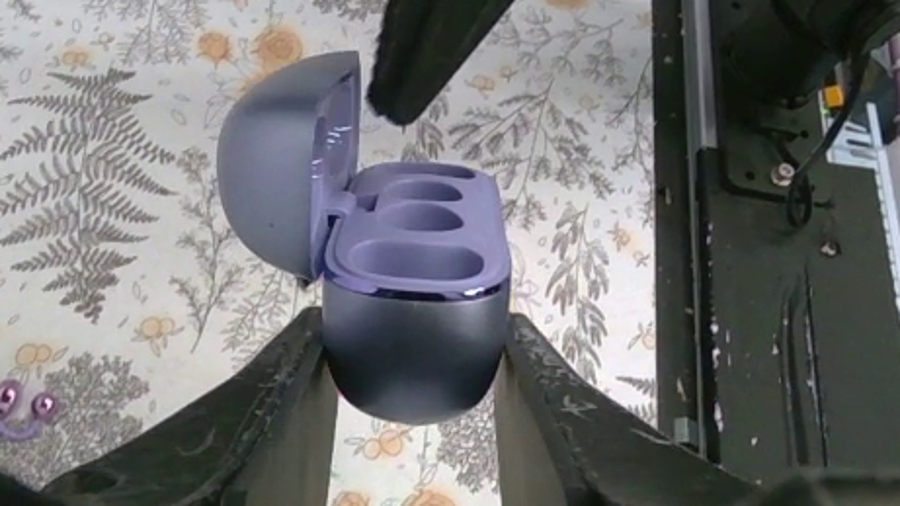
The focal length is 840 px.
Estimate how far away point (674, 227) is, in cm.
50.9
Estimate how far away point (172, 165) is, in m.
0.472
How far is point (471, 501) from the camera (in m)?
0.414
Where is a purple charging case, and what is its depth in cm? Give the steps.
Location: (389, 227)
Opposite edges: (277, 73), (486, 391)
Apparent span = √((486 - 277)² + (391 - 73)²) = 381 px
Real span ≈ 5.6 cm
Distance from the camera = focal length · real span / apparent span = 840 · 5.6 / 381 = 12.3 cm
